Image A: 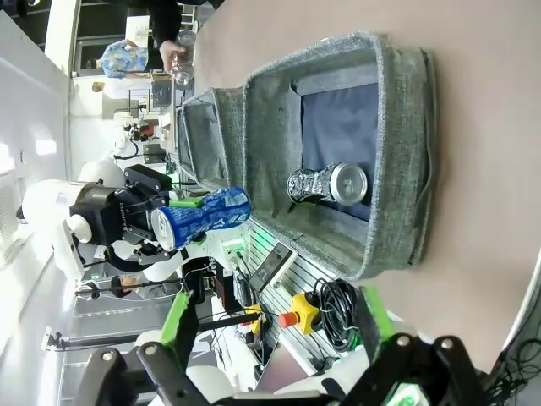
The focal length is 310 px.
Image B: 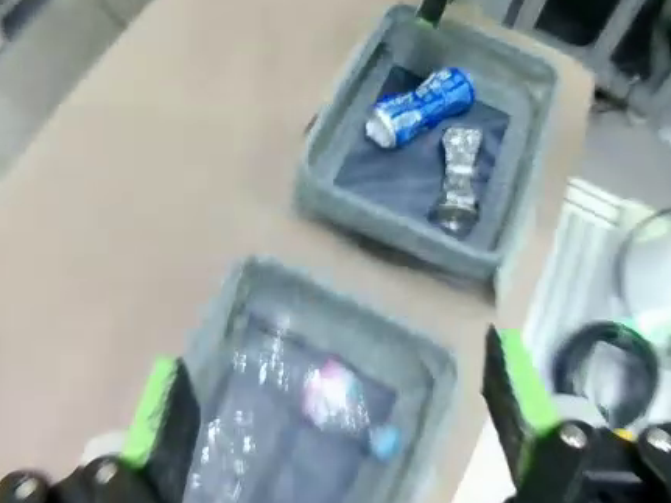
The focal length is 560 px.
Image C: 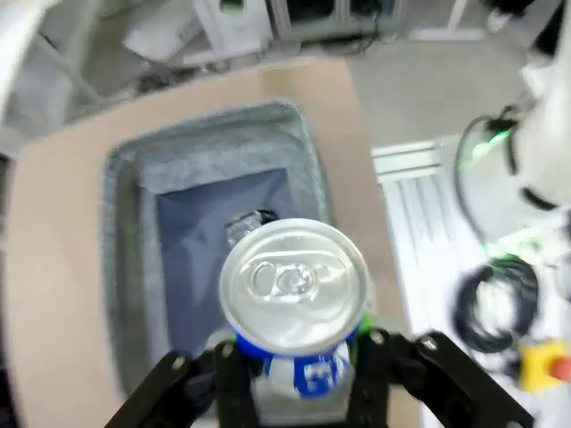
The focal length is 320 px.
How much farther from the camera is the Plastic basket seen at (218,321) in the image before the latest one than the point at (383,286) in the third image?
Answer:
0.122 m
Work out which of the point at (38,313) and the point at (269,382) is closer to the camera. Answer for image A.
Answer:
the point at (269,382)
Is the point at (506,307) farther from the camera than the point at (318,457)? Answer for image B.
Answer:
yes
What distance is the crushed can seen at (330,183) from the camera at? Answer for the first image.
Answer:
0.334 m
